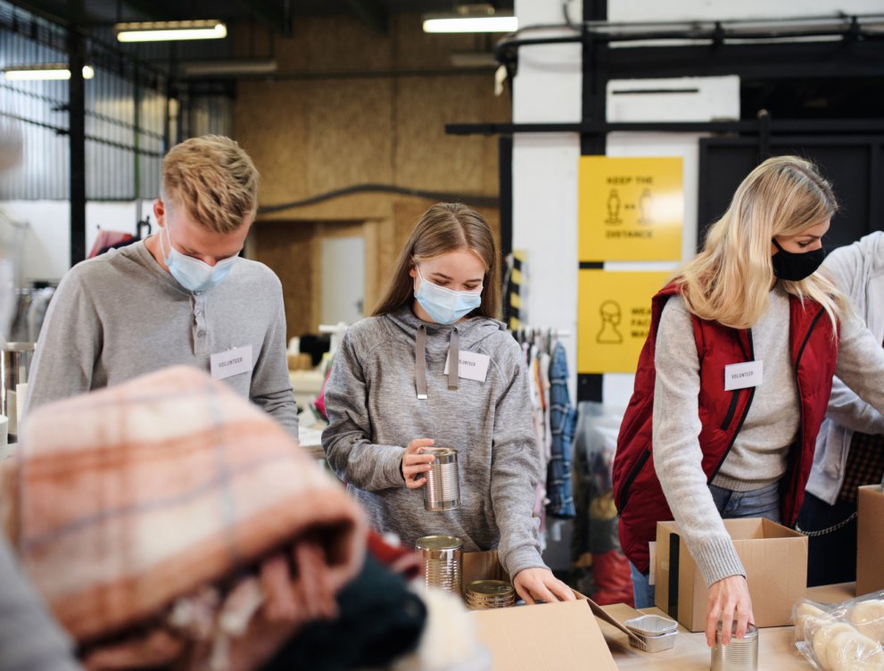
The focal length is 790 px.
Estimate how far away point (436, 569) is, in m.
1.363
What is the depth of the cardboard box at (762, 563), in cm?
162.5
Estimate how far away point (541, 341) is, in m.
3.814
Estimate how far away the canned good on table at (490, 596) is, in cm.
138.3
